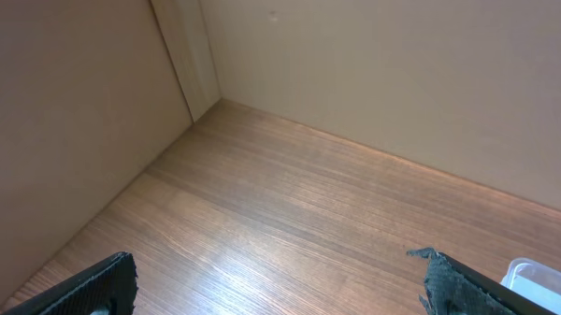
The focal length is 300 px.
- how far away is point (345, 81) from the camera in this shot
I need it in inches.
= 22.6
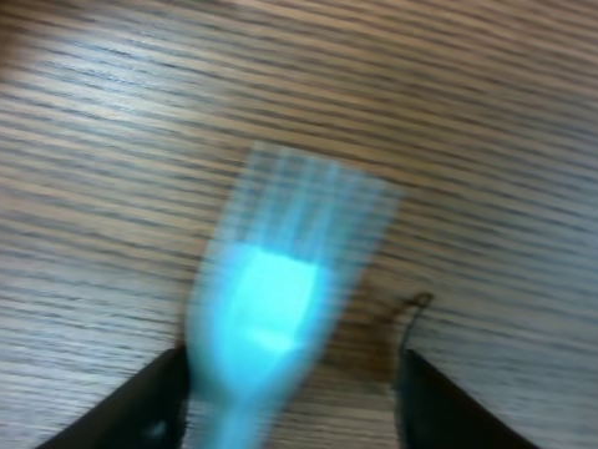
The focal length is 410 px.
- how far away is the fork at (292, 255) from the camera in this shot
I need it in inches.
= 3.6
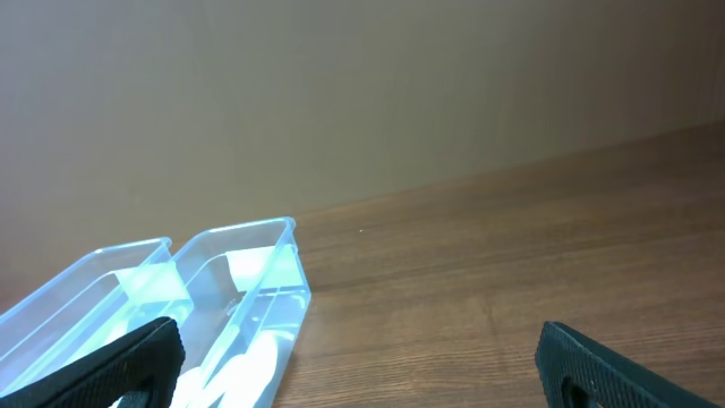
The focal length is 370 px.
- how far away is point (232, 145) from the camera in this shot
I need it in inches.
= 23.6
